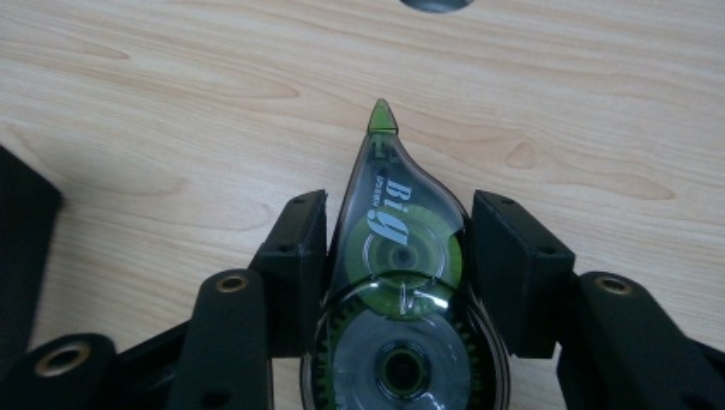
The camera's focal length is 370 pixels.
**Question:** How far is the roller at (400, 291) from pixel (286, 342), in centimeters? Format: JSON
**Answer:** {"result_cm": 2.5}

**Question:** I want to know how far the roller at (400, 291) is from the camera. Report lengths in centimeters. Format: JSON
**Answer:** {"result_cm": 7.7}

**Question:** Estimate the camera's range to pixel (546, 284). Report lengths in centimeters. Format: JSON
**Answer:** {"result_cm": 7.0}

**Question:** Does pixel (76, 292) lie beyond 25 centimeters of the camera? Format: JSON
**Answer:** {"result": false}

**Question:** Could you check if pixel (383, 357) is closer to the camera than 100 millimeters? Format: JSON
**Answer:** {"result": true}

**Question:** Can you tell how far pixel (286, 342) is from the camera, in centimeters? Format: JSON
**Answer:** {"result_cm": 7.4}

